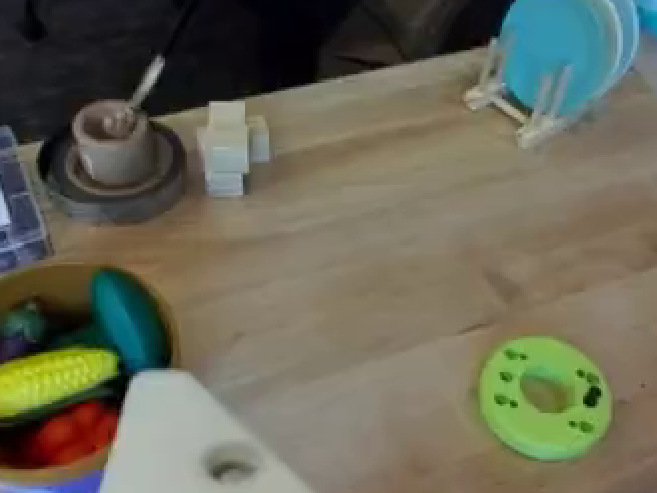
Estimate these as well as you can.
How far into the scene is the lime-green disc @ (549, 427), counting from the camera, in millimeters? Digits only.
492

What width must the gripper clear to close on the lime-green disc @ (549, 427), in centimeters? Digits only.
8.8

